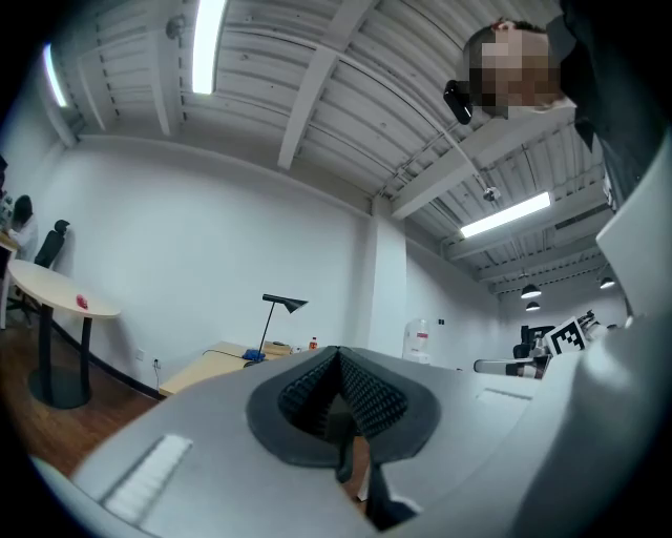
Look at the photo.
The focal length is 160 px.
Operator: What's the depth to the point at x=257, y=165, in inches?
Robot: Approximately 62.3 in.
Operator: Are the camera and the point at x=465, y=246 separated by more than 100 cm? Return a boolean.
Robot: true
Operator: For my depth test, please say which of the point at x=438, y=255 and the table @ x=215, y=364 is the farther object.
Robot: Probably the point at x=438, y=255.
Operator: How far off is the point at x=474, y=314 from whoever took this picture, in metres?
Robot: Roughly 3.303 m.
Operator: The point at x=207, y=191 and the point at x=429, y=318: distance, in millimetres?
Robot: It's about 3660 mm.
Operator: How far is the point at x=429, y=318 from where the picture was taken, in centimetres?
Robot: Roughly 240.8 cm from the viewpoint.
